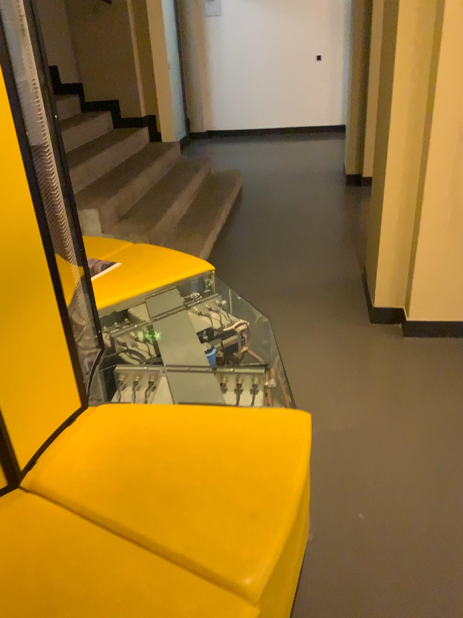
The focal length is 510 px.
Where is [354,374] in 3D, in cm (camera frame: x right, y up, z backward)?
(54, -31, -225)

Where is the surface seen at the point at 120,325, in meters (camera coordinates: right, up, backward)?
(-0.40, -0.09, -1.86)

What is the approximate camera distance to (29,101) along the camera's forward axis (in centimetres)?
112

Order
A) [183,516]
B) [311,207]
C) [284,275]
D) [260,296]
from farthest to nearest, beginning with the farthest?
[311,207], [284,275], [260,296], [183,516]

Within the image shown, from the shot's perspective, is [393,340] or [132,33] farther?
[132,33]

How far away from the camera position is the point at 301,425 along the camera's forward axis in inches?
48.7

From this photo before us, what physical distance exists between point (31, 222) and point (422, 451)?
1490 millimetres

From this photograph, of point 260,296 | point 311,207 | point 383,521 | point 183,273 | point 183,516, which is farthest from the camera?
point 311,207

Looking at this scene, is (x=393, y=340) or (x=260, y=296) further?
(x=260, y=296)

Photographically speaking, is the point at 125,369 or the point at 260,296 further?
the point at 260,296

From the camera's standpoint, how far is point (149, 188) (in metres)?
4.04

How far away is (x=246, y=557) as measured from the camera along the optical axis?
93cm

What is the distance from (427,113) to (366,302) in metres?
0.99

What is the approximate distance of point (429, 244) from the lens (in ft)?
7.40

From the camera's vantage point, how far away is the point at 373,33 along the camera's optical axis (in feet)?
14.1

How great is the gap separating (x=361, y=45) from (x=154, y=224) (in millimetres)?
2613

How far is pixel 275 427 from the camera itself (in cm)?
123

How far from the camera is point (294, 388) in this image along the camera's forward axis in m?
2.19

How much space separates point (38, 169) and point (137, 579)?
0.87 metres

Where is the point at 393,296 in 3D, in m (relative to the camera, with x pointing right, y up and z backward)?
(0.81, 0.03, -2.56)

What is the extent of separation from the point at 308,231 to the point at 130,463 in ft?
9.69

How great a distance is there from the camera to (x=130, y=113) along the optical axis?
489cm

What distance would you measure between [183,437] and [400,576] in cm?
75
